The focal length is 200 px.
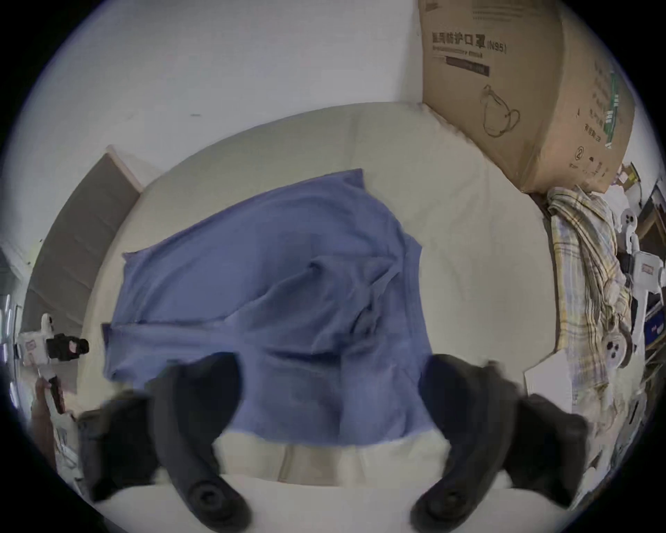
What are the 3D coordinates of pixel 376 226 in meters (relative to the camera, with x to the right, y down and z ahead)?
(0.055, -0.051, 0.241)

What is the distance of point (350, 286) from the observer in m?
0.209

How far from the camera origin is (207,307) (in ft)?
0.778

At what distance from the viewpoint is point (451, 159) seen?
0.318m

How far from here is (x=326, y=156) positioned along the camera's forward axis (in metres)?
0.373

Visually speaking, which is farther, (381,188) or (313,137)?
(313,137)

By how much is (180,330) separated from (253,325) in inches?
5.39

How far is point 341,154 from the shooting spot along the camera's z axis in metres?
0.367

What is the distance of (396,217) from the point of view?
0.260 meters

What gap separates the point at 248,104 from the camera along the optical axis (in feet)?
1.801

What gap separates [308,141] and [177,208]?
0.395 meters

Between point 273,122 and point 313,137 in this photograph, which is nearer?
point 313,137

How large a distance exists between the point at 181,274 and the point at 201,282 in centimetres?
6.0

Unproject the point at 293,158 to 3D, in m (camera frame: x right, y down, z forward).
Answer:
(-0.090, -0.244, 0.395)

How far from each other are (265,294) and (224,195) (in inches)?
11.66

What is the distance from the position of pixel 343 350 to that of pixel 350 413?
6.2cm

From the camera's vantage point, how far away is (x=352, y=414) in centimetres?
14.7

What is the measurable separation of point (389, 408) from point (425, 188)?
12.16 inches

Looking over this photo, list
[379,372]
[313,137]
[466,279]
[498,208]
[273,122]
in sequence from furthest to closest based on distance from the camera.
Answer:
[273,122], [313,137], [498,208], [466,279], [379,372]

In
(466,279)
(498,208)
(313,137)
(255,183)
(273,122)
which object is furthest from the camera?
(273,122)

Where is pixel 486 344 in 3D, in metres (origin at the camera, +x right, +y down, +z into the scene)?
(0.166, 0.084, 0.159)

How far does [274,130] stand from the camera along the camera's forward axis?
53.6 cm
